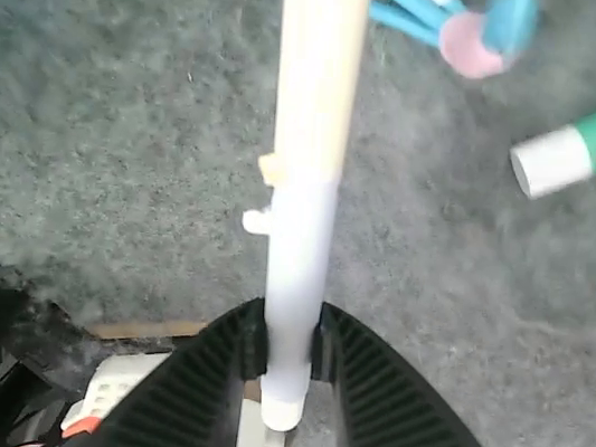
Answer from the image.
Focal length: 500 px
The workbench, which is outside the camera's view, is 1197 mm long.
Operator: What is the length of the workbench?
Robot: 1197 mm
Operator: Looking at this photo, what's the depth of the surface at (234,40), in mm? Number only.
Robot: 179
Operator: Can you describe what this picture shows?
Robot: A black gripper is seen from above with a long white and cream stick-like object between its fingers, over a mottled grey surface with a few other items near the edges.
Operator: Camera-to-surface at (37,181) range, in mm? Number only.
Robot: 210
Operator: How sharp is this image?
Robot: Somewhat blurry
Operator: What's the range from the camera to the point at (310,139), in mm? Number only.
Robot: 92
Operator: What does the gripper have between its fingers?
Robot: It appears to be holding a long, slim object that is white at one end and cream at the other.
